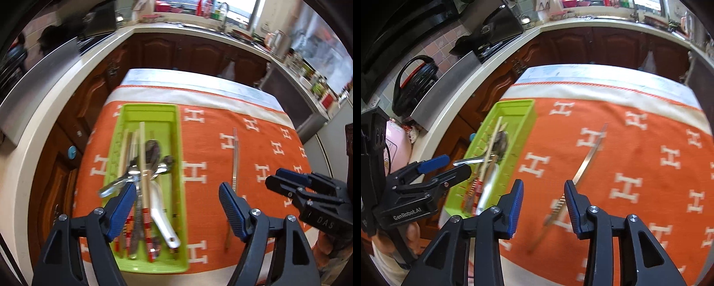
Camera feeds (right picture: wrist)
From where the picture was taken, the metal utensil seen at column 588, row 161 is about 230 millimetres away.
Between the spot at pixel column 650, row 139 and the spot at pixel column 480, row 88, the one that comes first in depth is the spot at pixel column 650, row 139.
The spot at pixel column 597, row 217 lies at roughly 68 millimetres from the camera.
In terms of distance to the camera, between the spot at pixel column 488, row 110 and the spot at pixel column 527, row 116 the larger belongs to the spot at pixel column 488, row 110.
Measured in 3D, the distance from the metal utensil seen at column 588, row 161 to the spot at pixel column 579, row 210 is 164 millimetres.
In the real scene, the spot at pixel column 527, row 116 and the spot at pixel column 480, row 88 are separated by 319 millimetres, point to point.
